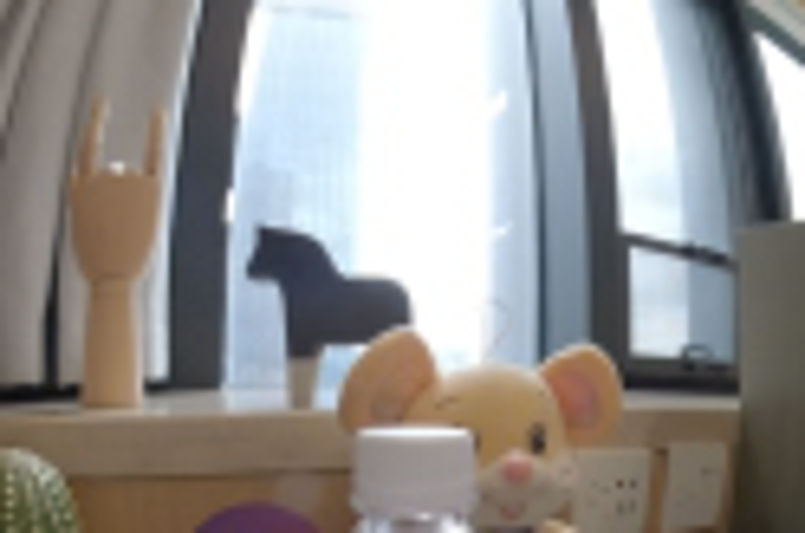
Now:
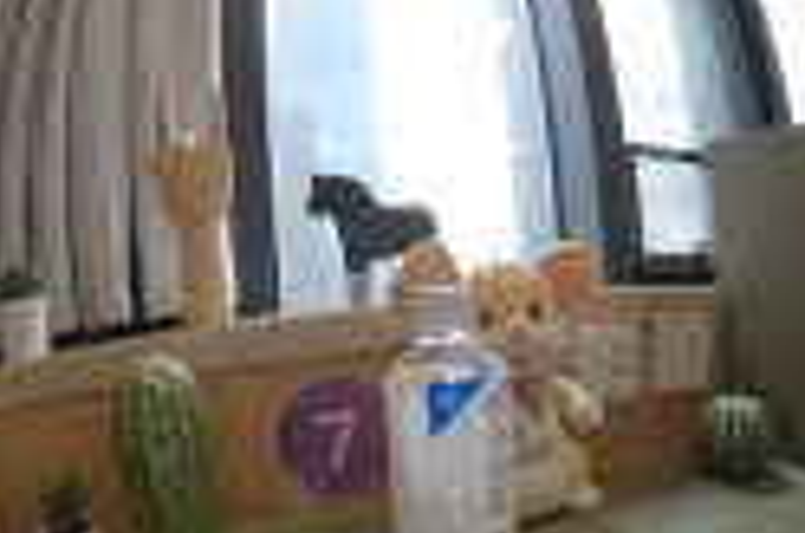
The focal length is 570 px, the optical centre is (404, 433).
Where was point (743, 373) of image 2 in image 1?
[760, 507]
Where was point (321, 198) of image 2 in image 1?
[266, 258]
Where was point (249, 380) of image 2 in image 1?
[144, 493]
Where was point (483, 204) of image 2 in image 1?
[459, 290]
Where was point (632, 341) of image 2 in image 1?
[642, 470]
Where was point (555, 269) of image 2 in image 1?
[564, 379]
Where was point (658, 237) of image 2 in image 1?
[646, 338]
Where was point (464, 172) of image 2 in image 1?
[441, 251]
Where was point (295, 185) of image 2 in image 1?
[252, 247]
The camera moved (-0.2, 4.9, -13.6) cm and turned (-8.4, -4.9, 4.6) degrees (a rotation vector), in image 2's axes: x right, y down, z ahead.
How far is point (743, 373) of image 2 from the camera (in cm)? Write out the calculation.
Match in image 1: (760, 507)
Lens distortion: too large to triangulate
Estimated depth ≈ 61.1 cm
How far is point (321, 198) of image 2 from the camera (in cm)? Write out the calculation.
Match in image 1: (266, 258)
Lens distortion: too large to triangulate
Estimated depth ≈ 57.0 cm
